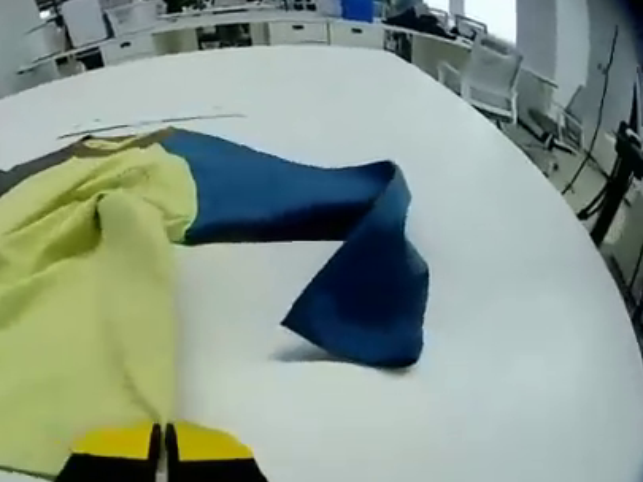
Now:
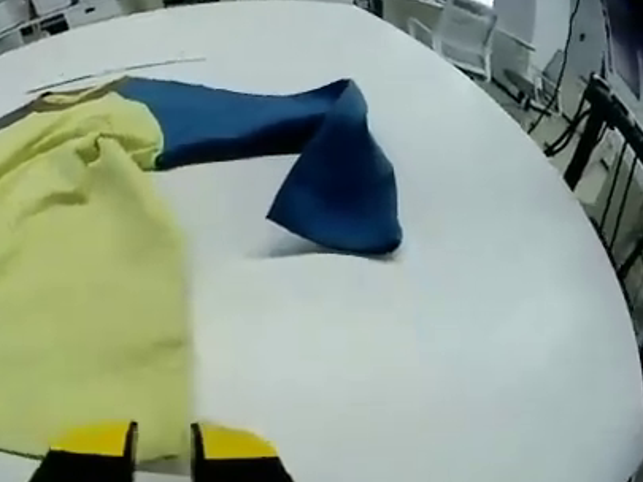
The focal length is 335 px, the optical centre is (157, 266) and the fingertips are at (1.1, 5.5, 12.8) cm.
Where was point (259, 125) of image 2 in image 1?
[297, 206]
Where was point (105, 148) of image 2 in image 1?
[138, 208]
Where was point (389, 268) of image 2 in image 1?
[405, 382]
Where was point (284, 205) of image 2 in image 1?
[303, 311]
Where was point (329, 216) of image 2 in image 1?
[350, 325]
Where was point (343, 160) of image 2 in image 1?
[373, 265]
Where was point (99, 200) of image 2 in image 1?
[123, 262]
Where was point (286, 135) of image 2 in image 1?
[322, 220]
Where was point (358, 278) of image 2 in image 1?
[371, 389]
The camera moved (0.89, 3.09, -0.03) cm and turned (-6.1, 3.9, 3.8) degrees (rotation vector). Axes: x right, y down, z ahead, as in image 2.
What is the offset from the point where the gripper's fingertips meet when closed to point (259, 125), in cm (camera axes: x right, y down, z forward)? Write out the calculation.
Same point in image 1: (297, 206)
Lens distortion: too large to triangulate
Depth ≈ 23.3 cm
Right of the camera ≈ 7.9 cm
Down from the camera ≈ -10.9 cm
From the fingertips = (right, down, depth) − fingertips = (7.9, -10.9, 23.3) − (1.1, 5.5, 12.8) = (6.8, -16.4, 10.5) cm
Between the fingers? no
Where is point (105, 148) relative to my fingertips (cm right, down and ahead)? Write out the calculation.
Same point in image 1: (138, 208)
Lens distortion: too large to triangulate
Depth ≈ 24.5 cm
Right of the camera ≈ -4.0 cm
Down from the camera ≈ -9.2 cm
From the fingertips = (right, down, depth) − fingertips = (-4.0, -9.2, 24.5) − (1.1, 5.5, 12.8) = (-5.1, -14.7, 11.7) cm
Between the fingers? no
